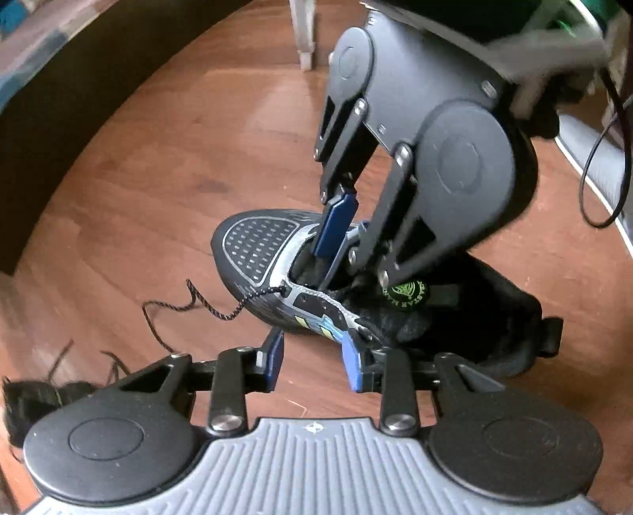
<question>Please determine whether the point at [405, 183] is closer to the camera than the point at [105, 93].
A) No
B) Yes</question>
<answer>B)</answer>
<question>how far is the point at [105, 93] from the point at [148, 314] in real life
A) 51.8 centimeters
B) 97.3 centimeters
C) 343.8 centimeters
D) 182.9 centimeters</question>
<answer>A)</answer>
<question>From this vantage point, how far off is the point at [209, 236]?
A) 34.7 centimeters
B) 67.3 centimeters</question>
<answer>A)</answer>
<question>Give the depth of the point at [79, 119] relative to the camera.
A) 81.6 centimeters
B) 41.9 centimeters
C) 308.7 centimeters
D) 158.7 centimeters</question>
<answer>B)</answer>
<question>Tell me how far into the scene the point at [148, 314] sits, measured from the camera.
A) 31.9 centimeters
B) 17.1 centimeters</question>
<answer>A)</answer>
<question>How far is the point at [290, 191] from me, looking through this camera?
A) 18.3 centimeters
B) 5.0 centimeters
C) 35.2 centimeters
D) 9.5 centimeters</question>
<answer>C)</answer>
<question>depth of the point at [134, 175]
A) 20.5 centimeters
B) 191.0 centimeters
C) 90.7 centimeters
D) 43.1 centimeters</question>
<answer>D)</answer>
